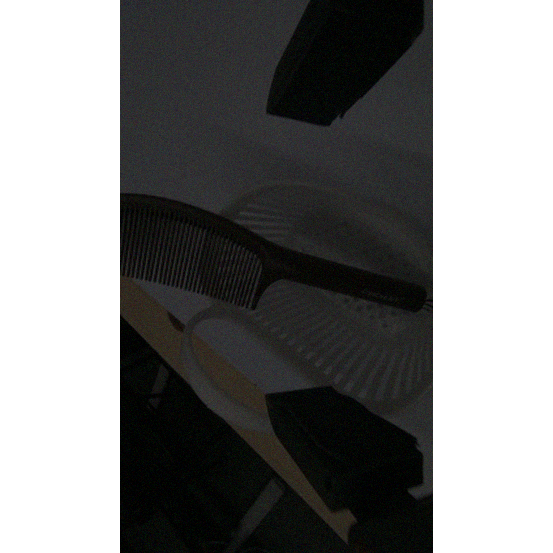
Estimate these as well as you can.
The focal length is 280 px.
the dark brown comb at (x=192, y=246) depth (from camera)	157 millimeters
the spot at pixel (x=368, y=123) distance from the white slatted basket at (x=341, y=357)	165 millimeters
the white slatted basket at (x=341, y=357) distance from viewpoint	187 millimeters
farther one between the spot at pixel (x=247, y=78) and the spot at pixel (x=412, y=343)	the spot at pixel (x=247, y=78)
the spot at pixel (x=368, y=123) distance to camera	202 millimeters
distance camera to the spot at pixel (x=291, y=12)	220 millimeters
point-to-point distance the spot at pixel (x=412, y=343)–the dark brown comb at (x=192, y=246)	159 millimeters
